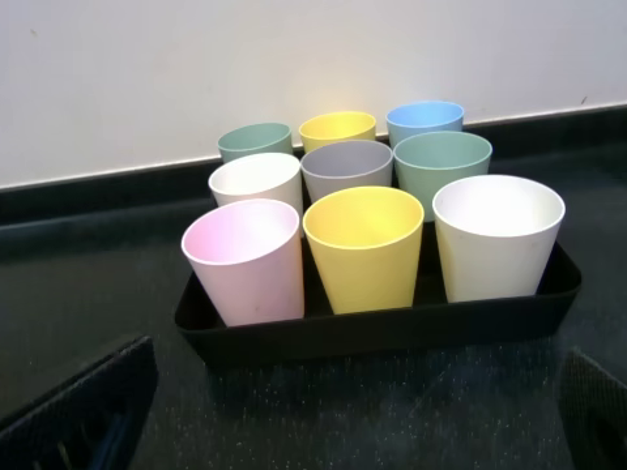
54 cm: is the pink cup at (x=246, y=261) farther than that from the camera?
=> nope
Does the white cup at (x=498, y=238) appear deeper in the image than the spot at (x=504, y=218)?
=> nope
is the spot at (x=564, y=221) behind the yellow cup at (x=363, y=248) depth-wise
=> yep
